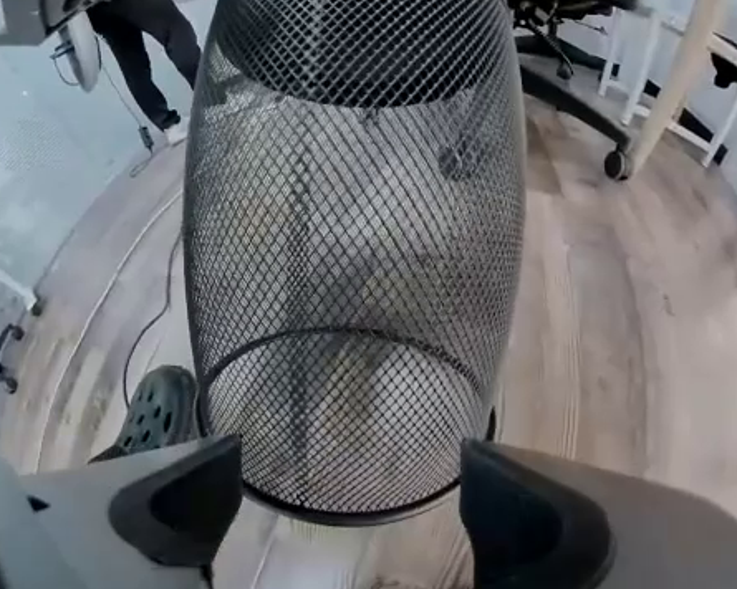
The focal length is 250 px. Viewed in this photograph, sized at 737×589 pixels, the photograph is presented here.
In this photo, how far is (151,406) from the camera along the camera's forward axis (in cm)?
22.2

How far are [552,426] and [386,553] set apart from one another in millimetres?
220

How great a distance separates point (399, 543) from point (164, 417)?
0.297m

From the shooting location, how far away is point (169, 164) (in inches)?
33.42

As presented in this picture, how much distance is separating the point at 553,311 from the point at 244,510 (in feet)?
1.488

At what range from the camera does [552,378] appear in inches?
9.69

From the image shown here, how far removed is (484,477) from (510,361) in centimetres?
23.8

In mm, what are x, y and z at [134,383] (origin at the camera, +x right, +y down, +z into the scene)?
(-410, 146, 319)

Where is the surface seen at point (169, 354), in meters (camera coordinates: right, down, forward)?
(-0.331, 0.094, 0.339)

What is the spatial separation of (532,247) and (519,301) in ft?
0.344

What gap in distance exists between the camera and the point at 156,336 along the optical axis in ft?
1.197

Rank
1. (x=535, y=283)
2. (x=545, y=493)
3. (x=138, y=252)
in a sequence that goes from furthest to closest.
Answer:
(x=138, y=252) > (x=535, y=283) > (x=545, y=493)

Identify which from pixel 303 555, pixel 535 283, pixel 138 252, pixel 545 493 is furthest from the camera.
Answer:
pixel 138 252

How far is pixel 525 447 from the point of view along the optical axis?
0.700 feet

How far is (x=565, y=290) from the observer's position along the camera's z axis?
301 millimetres

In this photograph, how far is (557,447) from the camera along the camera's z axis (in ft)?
0.675

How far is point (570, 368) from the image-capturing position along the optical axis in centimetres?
24.8

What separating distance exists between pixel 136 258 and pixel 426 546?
0.825 m

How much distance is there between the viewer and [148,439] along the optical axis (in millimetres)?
193

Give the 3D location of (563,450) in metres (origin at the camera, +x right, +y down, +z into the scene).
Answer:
(0.214, 0.161, 0.202)

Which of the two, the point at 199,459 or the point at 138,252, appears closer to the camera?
the point at 199,459

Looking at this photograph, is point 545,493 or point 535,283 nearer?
point 545,493
